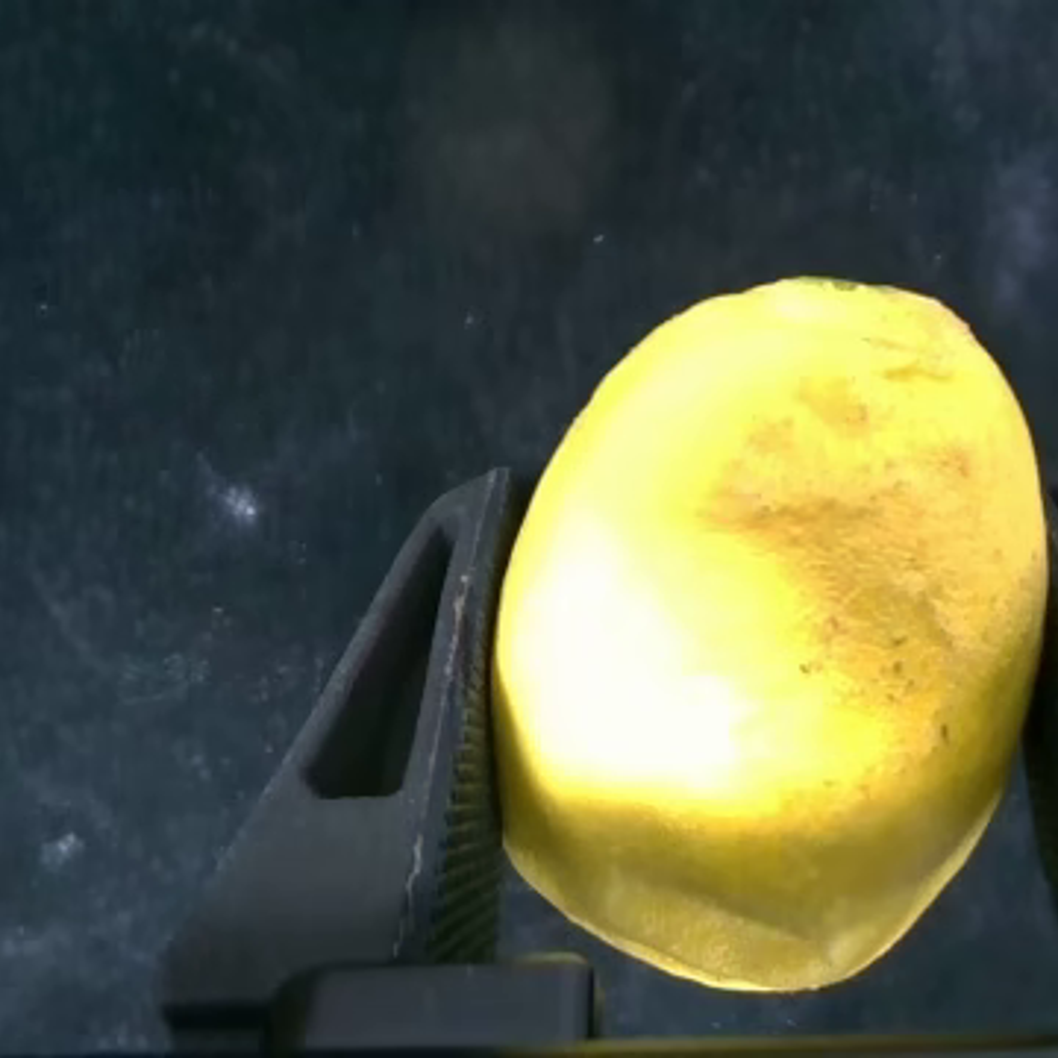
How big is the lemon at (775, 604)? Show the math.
Actual span ≈ 6.7 cm
Endpoints: (678, 975), (859, 287)
Span in the image = √((859 - 678)² + (975 - 287)²) = 711 px
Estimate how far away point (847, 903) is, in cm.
8.2
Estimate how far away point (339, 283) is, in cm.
12.9
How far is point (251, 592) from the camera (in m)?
0.13
